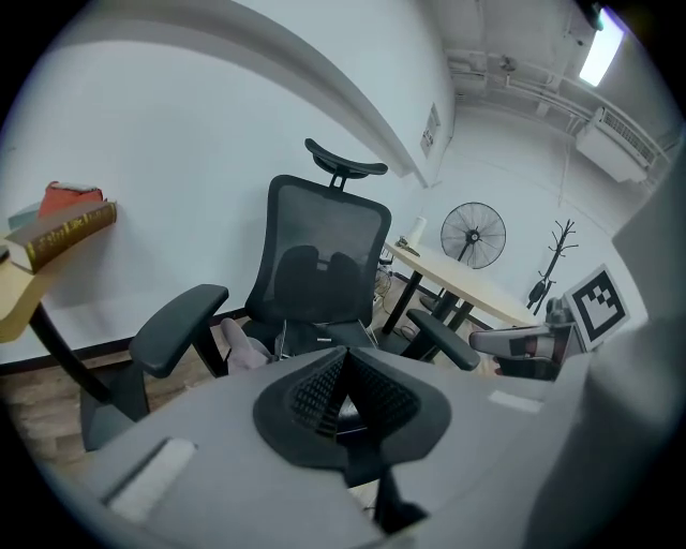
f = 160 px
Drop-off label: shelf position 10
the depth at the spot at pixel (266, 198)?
The spot at pixel (266, 198) sits about 70.3 cm away.
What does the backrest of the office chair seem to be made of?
It seems to be black mesh stretched over a dark frame.
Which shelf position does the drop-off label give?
Shelf position 10.
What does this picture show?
It shows a fisheye view from a gripper facing a black office chair in a white-walled room, with books on the left and a table, fan and coat stand to the right.
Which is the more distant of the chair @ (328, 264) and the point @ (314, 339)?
The chair is deeper.
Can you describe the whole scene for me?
This is a wide, round-edged view of a room with white walls, with a black office chair in the middle and parts of a gripper in the foreground. Books sit on a surface at the left, and a light-topped table stands behind the chair to the right. Further back are a large round fan, a black coat stand and an air-conditioning unit high up near the ceiling.
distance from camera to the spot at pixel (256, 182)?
I'd say 62.4 cm.
